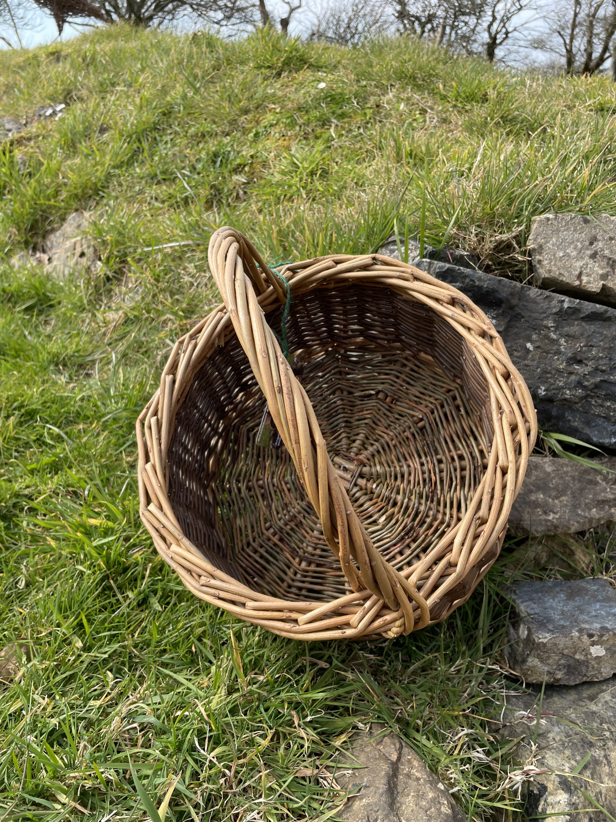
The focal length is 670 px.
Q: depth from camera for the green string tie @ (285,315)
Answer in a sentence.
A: The camera is 0.722 meters from the green string tie @ (285,315).
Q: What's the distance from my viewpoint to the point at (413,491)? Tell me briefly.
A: About 0.789 meters from the camera.
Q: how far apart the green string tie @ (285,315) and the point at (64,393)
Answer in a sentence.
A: They're about 0.404 meters apart.
